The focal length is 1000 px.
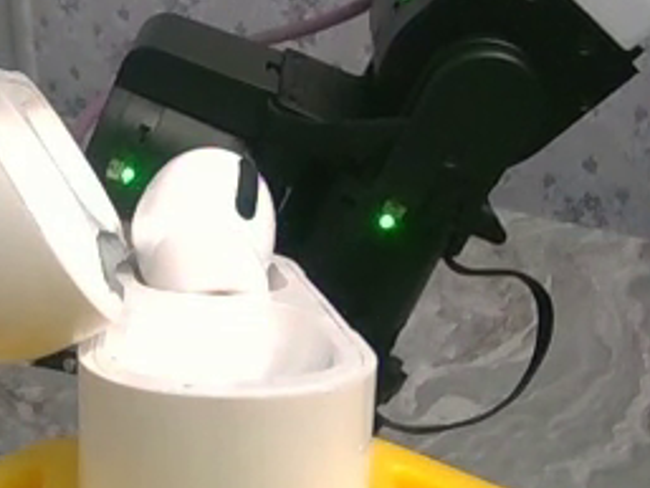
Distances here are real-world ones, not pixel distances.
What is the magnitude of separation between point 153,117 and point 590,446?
311mm

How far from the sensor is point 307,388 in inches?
2.55

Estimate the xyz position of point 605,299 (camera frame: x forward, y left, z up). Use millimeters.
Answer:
(636, -168, -32)

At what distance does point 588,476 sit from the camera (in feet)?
1.655

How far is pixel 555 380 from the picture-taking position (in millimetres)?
567

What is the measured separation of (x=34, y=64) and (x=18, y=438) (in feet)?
1.694

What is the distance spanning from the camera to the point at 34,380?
54.0 cm

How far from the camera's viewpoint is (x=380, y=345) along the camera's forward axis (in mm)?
347

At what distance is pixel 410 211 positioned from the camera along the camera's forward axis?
31.7 centimetres

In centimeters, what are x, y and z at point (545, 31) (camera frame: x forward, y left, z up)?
(28.8, -6.2, 6.1)

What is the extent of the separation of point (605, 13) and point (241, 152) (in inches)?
4.61

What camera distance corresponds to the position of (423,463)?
0.281 ft

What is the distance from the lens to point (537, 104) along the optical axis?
287 mm

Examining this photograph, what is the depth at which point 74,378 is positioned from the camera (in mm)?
544

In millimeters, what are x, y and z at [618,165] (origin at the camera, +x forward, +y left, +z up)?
(759, -213, 60)
